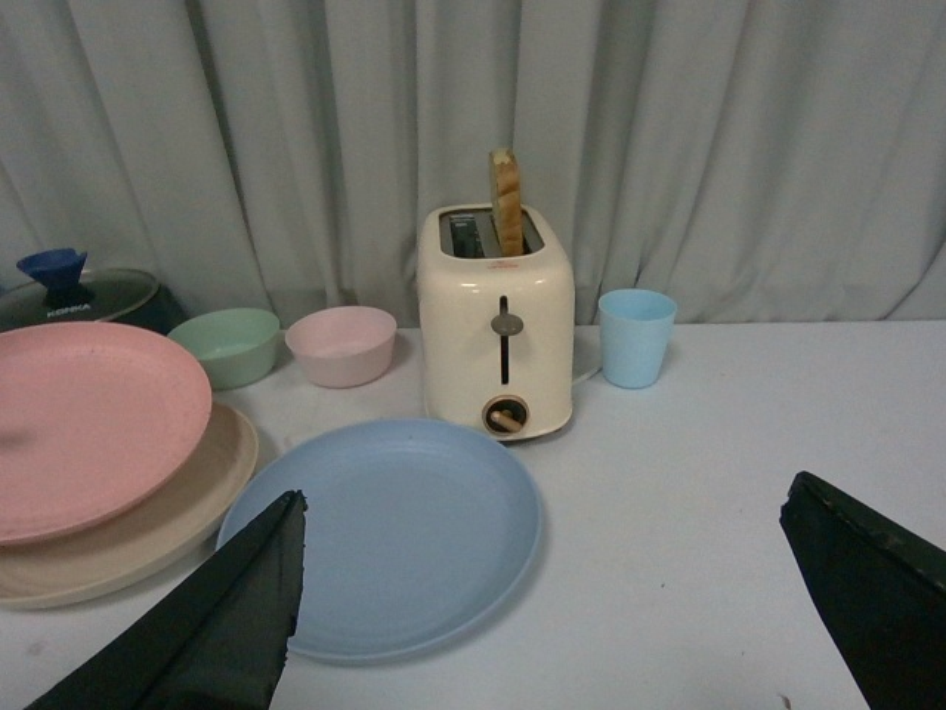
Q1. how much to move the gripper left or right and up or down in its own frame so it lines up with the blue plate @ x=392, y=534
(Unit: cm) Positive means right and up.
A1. (-6.9, -26.1)

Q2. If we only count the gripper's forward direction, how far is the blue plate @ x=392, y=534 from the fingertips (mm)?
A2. 239

